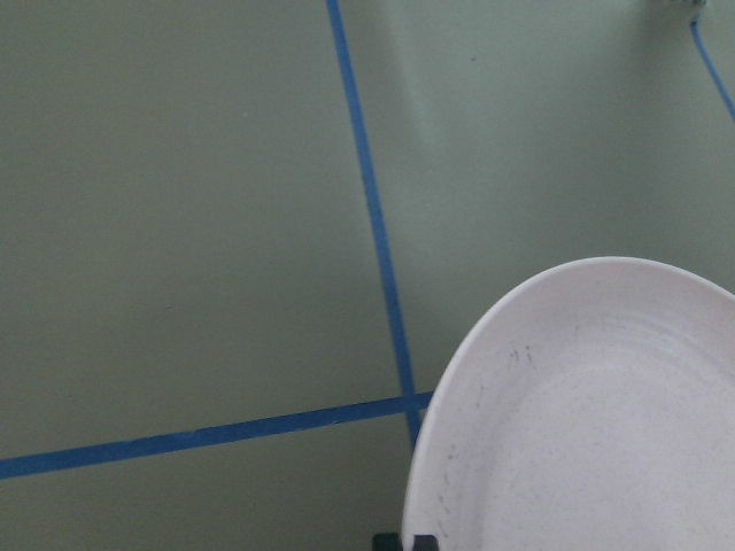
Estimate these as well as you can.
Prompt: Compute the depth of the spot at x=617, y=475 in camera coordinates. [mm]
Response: 221 millimetres

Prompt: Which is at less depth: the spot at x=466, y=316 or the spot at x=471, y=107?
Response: the spot at x=466, y=316

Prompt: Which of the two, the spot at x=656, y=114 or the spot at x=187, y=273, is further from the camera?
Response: the spot at x=656, y=114

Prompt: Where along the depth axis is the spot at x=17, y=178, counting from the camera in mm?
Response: 340 millimetres

